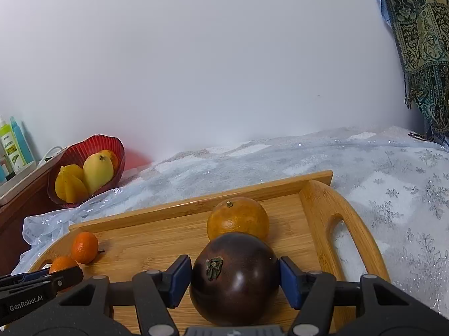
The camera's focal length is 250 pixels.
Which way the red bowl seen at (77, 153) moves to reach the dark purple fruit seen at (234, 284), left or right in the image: right.
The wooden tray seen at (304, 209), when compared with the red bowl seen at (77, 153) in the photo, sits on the right.
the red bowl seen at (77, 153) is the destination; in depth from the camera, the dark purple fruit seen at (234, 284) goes farther
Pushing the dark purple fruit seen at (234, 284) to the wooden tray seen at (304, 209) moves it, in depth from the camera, farther
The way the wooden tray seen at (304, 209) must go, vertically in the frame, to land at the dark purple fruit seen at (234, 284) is down.
